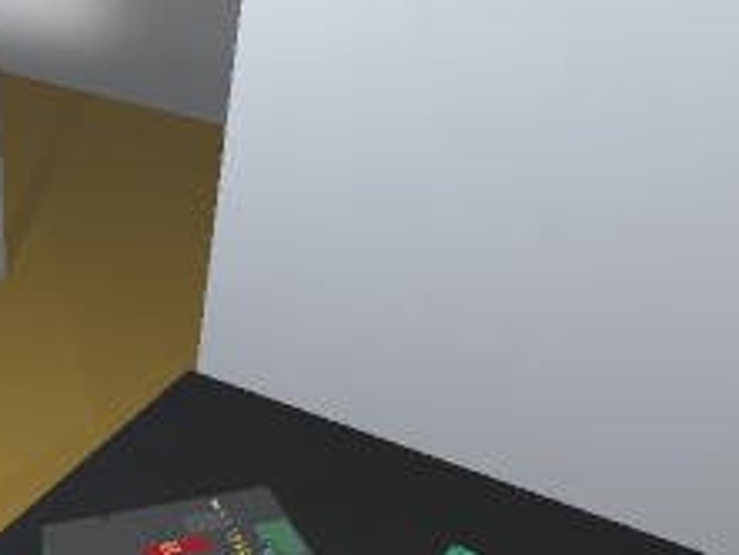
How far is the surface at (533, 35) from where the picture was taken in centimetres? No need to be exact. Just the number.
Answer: 62
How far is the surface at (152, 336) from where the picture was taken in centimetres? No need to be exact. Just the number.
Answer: 204
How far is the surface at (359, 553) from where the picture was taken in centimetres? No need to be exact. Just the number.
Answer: 54
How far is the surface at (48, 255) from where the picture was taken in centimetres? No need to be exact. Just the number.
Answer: 240
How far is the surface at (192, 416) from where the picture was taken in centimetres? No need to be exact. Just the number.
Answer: 66
